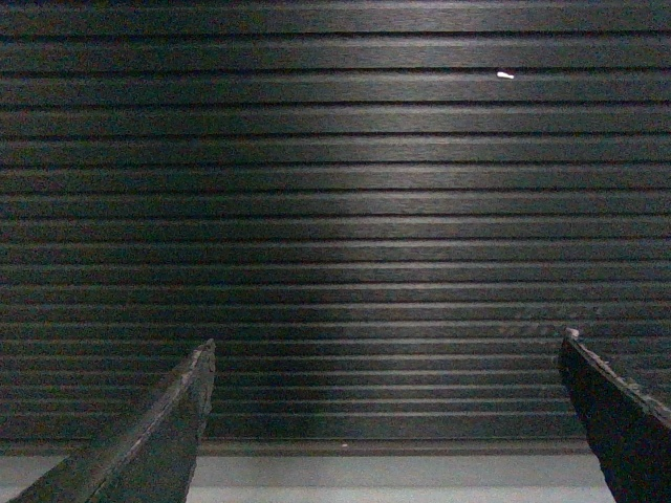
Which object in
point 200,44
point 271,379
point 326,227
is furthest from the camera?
point 271,379

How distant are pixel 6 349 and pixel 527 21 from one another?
53.1cm

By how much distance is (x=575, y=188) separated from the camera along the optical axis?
329mm

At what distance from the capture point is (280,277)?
14.51 inches

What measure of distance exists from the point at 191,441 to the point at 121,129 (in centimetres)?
28.5

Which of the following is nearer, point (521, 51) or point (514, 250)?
point (521, 51)

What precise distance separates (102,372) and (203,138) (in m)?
0.27

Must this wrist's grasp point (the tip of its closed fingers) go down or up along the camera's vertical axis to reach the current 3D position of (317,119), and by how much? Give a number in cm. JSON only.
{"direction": "up", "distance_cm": 12.3}

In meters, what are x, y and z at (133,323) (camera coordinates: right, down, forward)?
(-0.197, 0.059, 0.391)

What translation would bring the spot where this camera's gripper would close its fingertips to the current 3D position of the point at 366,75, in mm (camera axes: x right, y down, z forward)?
(6, -149, 187)

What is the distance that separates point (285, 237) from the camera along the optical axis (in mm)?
348

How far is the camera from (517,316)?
1.293 feet

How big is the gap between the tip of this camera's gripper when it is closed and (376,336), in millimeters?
311

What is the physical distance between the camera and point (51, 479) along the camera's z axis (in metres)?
0.06

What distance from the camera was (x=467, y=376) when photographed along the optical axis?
0.43 m

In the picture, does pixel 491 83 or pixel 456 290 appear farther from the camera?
pixel 456 290

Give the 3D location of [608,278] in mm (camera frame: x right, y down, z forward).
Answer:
(234, 16, 371)

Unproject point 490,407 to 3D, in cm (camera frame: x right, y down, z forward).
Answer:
(15.7, 16.0, 45.4)

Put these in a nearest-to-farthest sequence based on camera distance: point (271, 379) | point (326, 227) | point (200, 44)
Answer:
point (200, 44) < point (326, 227) < point (271, 379)

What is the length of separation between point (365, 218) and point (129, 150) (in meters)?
0.19

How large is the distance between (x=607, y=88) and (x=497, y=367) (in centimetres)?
26.7

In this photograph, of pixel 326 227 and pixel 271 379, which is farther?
pixel 271 379

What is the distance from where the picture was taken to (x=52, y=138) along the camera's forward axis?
0.31 metres

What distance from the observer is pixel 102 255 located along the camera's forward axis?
0.35m

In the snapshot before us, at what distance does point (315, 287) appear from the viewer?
0.38 m

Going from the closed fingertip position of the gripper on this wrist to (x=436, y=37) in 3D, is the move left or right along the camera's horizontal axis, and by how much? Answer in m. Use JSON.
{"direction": "right", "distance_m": 0.053}

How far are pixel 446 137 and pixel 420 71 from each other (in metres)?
0.05
